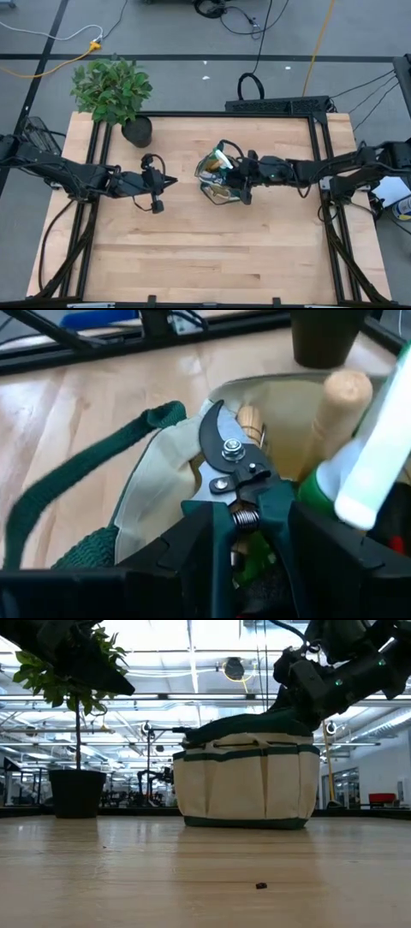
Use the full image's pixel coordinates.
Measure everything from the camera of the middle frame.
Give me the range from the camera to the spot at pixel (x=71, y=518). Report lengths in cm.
23.8 cm
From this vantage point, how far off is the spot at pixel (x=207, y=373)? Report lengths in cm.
35.4 cm
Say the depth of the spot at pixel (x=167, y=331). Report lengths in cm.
40.1 cm
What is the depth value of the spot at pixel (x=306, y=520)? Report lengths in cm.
8.6 cm
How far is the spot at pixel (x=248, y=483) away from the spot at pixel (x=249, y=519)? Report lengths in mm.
17 mm
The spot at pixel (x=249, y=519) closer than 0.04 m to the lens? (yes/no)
No
